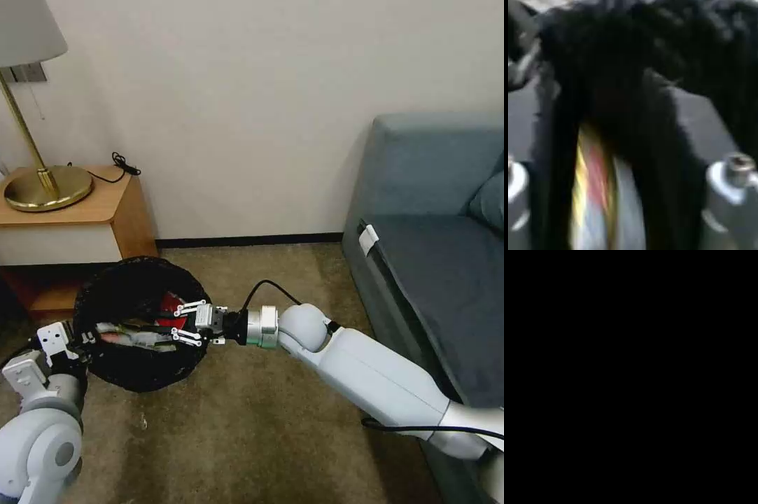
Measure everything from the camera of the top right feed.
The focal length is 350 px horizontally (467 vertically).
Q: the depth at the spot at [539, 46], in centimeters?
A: 23.6
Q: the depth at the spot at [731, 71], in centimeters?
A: 22.9
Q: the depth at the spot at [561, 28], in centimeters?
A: 24.6
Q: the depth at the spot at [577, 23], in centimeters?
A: 24.8
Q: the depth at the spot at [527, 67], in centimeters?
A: 23.0
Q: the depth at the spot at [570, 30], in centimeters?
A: 24.8
